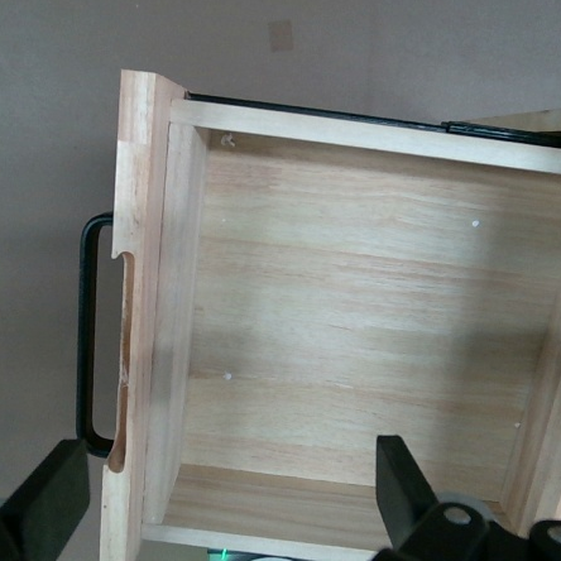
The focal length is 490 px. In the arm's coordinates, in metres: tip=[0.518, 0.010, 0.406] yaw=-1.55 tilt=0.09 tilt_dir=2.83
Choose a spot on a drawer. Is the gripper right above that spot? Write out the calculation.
Drawer: at (344, 282)
Spot straight below the gripper: (255, 269)
Gap right in the picture ~ 0.064 m
Gap up in the picture ~ -0.009 m
Picture right, in the arm's axes = (cos(yaw), sin(yaw)) = (cos(-1.55), sin(-1.55)) = (0.021, -1.000)
Picture up, in the arm's axes = (-sin(yaw), cos(yaw)) = (1.000, 0.021)
Move = gap right * picture right + gap up * picture up = 0.064 * (0.021, -1.000) + (-0.009) * (1.000, 0.021) = (-0.008, -0.064) m
Target = tip + move = (0.518, 0.010) + (-0.008, -0.064) = (0.510, -0.054) m
Distance to move = sqrt((-0.008)**2 + (-0.064)**2) = 0.064 m
Lined up (within 0.02 m)? 0.064 >= 0.02, so no
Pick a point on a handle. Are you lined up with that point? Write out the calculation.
Handle: at (86, 254)
Spot straight below the gripper: (255, 269)
Gap right in the picture ~ -0.100 m
Gap up in the picture ~ 0.024 m
Picture right, in the arm's axes = (cos(yaw), sin(yaw)) = (cos(-1.55), sin(-1.55)) = (0.021, -1.000)
Picture up, in the arm's axes = (-sin(yaw), cos(yaw)) = (1.000, 0.021)
Move = gap right * picture right + gap up * picture up = -0.100 * (0.021, -1.000) + 0.024 * (1.000, 0.021) = (0.022, 0.101) m
Target = tip + move = (0.518, 0.010) + (0.022, 0.101) = (0.540, 0.111) m
Distance to move = sqrt(0.022**2 + 0.101**2) = 0.103 m
Lined up (within 0.02 m)? 0.103 >= 0.02, so no
